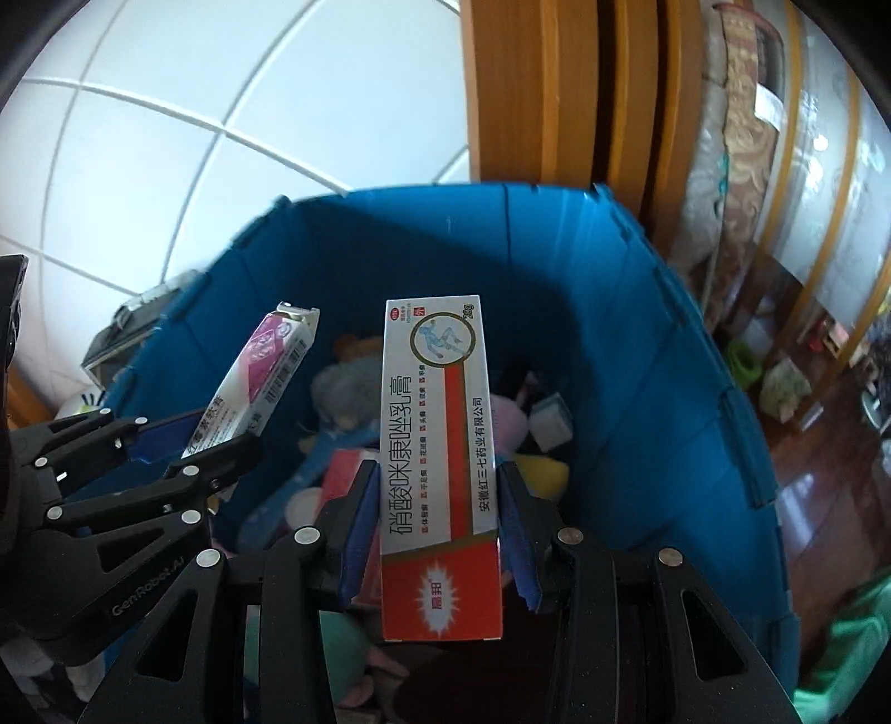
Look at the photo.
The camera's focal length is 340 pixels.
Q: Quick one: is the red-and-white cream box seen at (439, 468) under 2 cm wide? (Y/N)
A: N
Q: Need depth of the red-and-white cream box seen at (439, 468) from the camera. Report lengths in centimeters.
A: ~11.2 cm
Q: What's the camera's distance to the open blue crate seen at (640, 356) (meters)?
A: ~0.223 m
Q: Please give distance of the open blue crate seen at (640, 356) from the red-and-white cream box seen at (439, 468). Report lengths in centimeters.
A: ~19.1 cm
